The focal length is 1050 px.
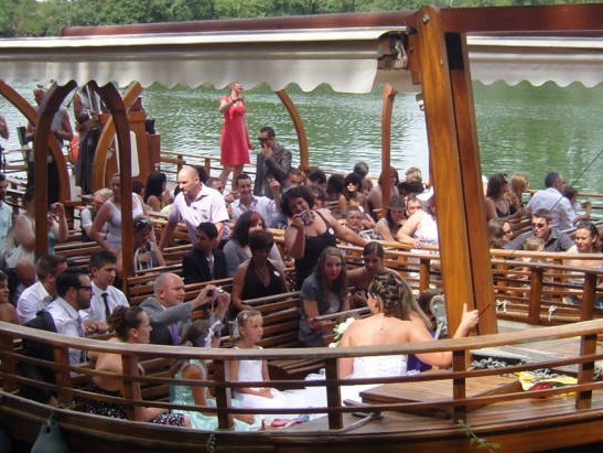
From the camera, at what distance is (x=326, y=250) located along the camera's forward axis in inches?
315

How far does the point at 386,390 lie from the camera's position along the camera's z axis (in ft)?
18.8

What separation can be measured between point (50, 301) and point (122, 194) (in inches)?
66.4

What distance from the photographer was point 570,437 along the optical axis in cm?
550

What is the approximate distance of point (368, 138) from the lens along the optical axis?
109 feet

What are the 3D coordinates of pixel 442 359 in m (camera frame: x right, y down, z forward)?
(0.84, 0.79, 6.25)

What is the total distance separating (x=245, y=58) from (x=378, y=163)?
71.0 ft

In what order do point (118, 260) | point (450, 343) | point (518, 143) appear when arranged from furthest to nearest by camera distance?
1. point (518, 143)
2. point (118, 260)
3. point (450, 343)

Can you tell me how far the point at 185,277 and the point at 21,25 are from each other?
61890 mm

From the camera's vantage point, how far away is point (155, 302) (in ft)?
25.0

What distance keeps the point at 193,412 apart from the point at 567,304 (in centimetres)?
405

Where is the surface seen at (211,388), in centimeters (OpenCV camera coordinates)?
(-52, 94, 608)

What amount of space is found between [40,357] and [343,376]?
199 centimetres

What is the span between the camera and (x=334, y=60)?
5942 millimetres

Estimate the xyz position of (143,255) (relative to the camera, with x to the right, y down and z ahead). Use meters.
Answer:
(-1.37, 0.25, 9.08)

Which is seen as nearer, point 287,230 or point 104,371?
point 104,371

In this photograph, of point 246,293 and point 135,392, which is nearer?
point 135,392

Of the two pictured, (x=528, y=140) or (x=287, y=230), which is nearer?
(x=287, y=230)

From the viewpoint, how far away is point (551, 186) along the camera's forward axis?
39.2 ft

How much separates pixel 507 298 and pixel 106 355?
394 centimetres

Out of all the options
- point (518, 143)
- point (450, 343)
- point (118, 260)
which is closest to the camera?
point (450, 343)

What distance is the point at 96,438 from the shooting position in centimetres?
598

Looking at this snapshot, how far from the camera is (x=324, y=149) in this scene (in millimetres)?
31081
